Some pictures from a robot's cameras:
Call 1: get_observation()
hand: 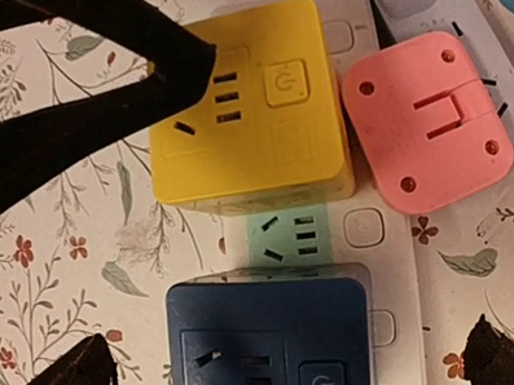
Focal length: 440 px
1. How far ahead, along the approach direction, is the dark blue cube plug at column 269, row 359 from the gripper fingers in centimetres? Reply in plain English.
The dark blue cube plug at column 269, row 359 is 1.3 centimetres ahead.
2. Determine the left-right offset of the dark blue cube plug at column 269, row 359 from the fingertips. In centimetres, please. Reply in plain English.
Just about 0.5 centimetres to the left.
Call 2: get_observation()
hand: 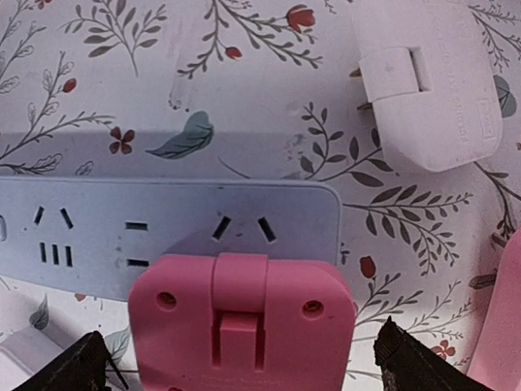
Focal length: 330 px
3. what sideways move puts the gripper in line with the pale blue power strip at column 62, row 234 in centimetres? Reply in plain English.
It's 6.5 centimetres to the left.
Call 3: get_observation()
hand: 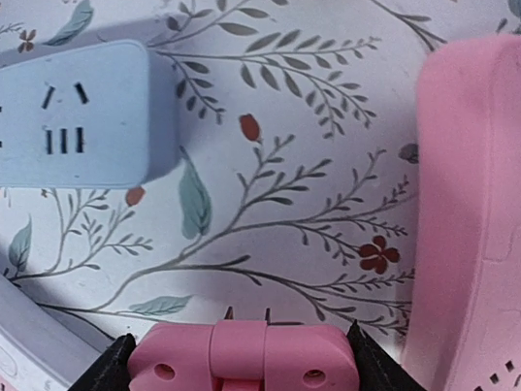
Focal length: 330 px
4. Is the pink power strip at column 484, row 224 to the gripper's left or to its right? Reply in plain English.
The pink power strip at column 484, row 224? right.
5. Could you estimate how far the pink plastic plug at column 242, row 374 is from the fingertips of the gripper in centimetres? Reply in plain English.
The fingertips are 1.8 centimetres from the pink plastic plug at column 242, row 374.
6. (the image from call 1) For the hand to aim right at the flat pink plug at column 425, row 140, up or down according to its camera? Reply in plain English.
It's up.
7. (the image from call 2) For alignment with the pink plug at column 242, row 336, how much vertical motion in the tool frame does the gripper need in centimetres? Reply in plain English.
Roughly 1.3 centimetres up.
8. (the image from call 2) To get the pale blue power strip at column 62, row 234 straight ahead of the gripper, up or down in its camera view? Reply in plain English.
Move the hand up.
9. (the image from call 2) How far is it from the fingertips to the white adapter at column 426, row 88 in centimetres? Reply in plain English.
Something like 10.0 centimetres.
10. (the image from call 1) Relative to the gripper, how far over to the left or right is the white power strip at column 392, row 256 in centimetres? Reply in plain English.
For the white power strip at column 392, row 256: 4.2 centimetres to the right.
